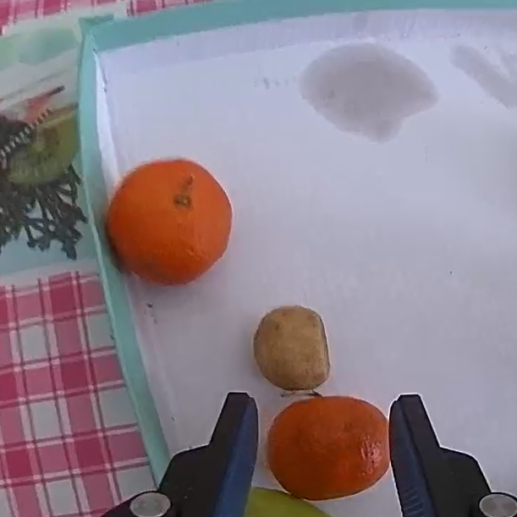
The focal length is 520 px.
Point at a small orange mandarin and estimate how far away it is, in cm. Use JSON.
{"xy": [327, 446], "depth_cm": 13.3}
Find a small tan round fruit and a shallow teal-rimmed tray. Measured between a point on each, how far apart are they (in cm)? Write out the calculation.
Small tan round fruit: pixel (293, 347), depth ≈ 15.0 cm
Shallow teal-rimmed tray: pixel (478, 148), depth ≈ 21.3 cm
Difference in the image plane ≈ 10.7 cm
Depth difference = 21.3 − 15.0 = 6.3 cm
Distance = √(difference in the image plane² + depth difference²) = √(10.7² + 6.3²) = 12.4 cm
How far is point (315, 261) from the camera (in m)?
0.182
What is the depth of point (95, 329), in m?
0.163
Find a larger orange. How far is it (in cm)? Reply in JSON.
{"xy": [168, 221], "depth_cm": 14.3}
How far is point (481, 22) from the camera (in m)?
0.231
